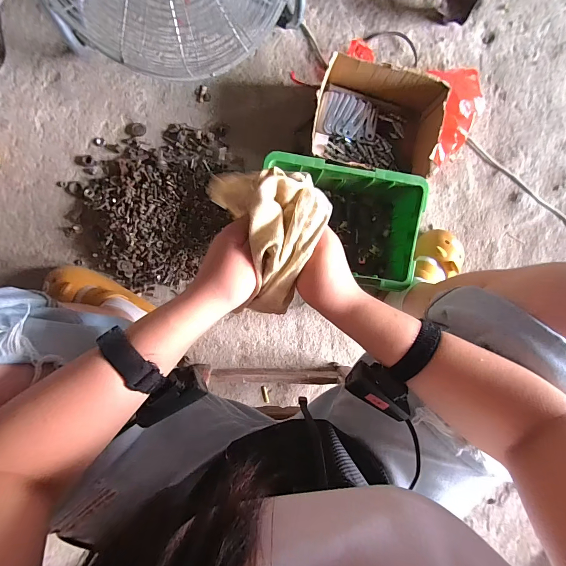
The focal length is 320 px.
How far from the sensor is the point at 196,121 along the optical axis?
75.4cm

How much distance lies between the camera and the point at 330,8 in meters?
0.77

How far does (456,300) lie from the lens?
0.35 m

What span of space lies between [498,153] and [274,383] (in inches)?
32.61

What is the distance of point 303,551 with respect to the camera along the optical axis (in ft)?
0.57

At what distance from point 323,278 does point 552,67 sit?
98.8 centimetres

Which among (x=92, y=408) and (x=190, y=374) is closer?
(x=92, y=408)

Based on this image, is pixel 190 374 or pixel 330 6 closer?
pixel 190 374

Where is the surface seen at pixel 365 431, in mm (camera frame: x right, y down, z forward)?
(105, 190, 393)

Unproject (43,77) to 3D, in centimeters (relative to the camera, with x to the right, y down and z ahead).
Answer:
(-52.6, -44.9, 73.3)

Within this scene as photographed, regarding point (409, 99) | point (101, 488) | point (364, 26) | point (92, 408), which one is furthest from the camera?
point (364, 26)

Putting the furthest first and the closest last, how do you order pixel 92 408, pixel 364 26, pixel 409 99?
pixel 364 26 > pixel 409 99 > pixel 92 408

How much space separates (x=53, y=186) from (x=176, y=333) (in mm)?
673

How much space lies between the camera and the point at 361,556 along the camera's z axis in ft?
0.55

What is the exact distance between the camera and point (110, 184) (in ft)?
2.40

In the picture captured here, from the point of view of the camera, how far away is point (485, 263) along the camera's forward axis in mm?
821

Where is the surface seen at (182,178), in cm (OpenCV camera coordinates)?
(-22.1, -22.9, 71.8)

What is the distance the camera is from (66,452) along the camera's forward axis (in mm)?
249

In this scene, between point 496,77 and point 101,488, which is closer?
point 101,488

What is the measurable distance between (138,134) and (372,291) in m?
0.66

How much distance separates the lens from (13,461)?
22.6 centimetres

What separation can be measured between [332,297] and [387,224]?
1.794 feet

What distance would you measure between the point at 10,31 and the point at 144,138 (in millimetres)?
341
